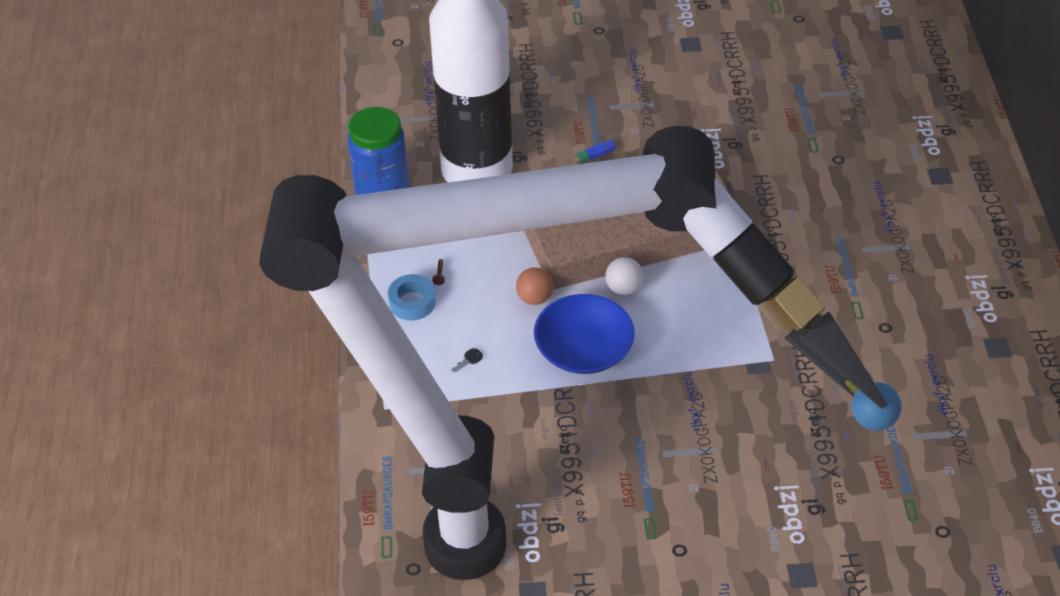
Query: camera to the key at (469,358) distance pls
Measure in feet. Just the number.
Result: 5.8
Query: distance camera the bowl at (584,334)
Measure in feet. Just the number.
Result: 5.9
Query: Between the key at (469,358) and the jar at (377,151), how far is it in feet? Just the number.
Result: 0.9
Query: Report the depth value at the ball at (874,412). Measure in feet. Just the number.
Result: 4.6
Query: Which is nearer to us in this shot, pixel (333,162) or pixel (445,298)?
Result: pixel (445,298)
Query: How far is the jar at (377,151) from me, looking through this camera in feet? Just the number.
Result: 6.0
